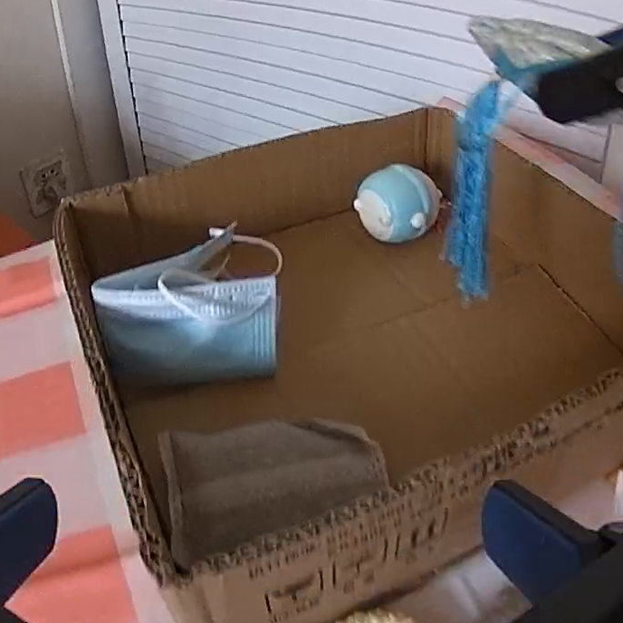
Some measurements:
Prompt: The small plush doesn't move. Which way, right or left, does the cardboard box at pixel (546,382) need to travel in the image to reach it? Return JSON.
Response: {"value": "left"}

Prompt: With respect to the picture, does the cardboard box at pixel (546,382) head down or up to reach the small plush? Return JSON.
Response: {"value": "up"}

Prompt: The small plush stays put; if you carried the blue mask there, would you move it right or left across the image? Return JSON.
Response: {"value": "right"}

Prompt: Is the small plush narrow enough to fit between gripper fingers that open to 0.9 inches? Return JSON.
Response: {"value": false}

